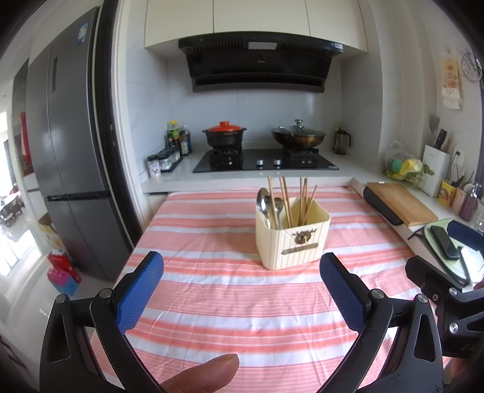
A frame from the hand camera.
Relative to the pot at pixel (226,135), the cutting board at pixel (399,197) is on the right in the image.
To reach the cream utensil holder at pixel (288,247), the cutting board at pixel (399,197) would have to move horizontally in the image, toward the left.
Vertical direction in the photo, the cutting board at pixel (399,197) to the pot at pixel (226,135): up.
